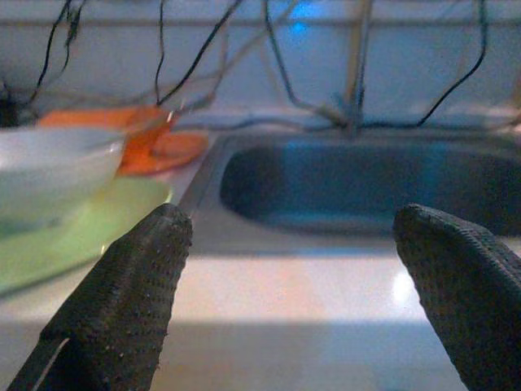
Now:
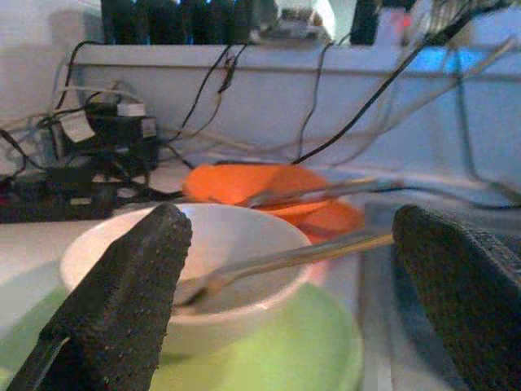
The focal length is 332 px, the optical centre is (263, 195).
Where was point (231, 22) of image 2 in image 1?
out of view
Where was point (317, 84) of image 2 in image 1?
[162, 34]
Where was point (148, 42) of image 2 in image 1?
out of view
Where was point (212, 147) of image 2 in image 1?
[74, 104]
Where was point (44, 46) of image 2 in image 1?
out of view
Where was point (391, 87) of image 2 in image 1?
[225, 34]
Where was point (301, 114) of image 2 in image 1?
[153, 63]
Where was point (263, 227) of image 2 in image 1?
[94, 136]
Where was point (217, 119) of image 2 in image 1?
[74, 75]
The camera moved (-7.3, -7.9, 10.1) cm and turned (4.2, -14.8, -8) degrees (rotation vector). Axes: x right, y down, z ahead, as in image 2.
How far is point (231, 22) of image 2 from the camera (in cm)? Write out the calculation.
Same point in image 1: out of view, so can't triangulate
Depth by eye: about 62.0 cm
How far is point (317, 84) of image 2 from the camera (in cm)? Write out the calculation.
Same point in image 1: (162, 34)
Lens distortion: small
Without the rotation = (162, 34) rotated by (-4.2, 14.8, 8) degrees = (272, 62)
Disparity in x = 272 - 317 = -45 px
Pixels from centre = 272 - 263 = 9 px
Depth = (focal length * move right - pixels from centre * move ahead) / disparity = (332 * (-7.3) - 9 * 10.1) / (-45) = (-2423.6 - 90.9) / (-45) = -2514.5 / (-45) = 55.9 cm
